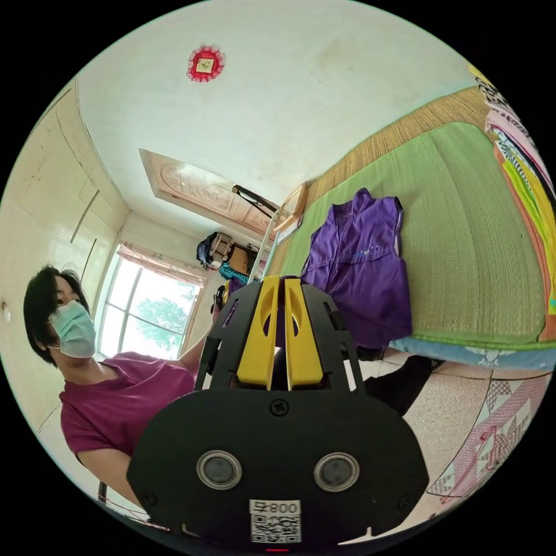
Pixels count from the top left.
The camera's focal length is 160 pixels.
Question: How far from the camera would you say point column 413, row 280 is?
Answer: 312mm

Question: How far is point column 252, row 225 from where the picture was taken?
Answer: 2237mm

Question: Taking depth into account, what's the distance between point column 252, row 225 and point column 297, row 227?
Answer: 1374mm

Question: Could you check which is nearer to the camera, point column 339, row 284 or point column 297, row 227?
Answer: Point column 339, row 284

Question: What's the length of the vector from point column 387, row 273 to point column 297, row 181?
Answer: 1102mm

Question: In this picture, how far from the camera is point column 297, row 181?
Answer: 1143mm

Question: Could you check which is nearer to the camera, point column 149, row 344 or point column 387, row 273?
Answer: Point column 387, row 273

